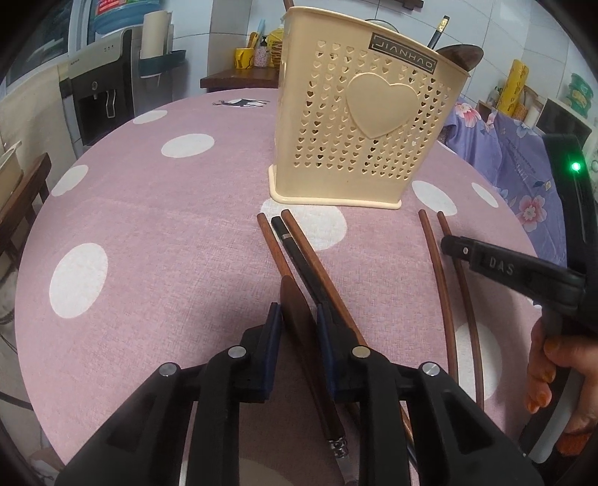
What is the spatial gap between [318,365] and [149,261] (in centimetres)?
13.0

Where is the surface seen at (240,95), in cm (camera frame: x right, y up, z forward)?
(-12.8, 33.9, 40.7)

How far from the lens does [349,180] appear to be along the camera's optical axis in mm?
184

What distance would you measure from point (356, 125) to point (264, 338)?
146mm

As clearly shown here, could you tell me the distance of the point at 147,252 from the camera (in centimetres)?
14.0

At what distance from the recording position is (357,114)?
13.3cm

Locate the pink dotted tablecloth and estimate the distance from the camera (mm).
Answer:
(150, 224), 156 mm

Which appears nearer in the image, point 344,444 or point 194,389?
point 194,389

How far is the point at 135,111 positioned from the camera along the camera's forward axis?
50.3 centimetres

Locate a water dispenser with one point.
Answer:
(101, 97)

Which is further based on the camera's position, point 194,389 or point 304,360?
point 304,360

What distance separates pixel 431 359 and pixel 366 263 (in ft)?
0.282

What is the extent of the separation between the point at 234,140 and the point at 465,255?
0.283 metres

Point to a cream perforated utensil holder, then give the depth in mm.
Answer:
[359, 123], 140 mm

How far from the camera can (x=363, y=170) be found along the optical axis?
179mm

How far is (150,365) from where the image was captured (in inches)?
3.79

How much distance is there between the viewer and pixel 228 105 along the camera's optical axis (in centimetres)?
35.2

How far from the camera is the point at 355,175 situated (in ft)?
0.590

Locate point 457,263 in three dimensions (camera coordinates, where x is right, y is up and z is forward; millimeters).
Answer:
(151, -12, 182)

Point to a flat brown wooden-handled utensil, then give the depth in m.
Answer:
(295, 307), 0.129 m
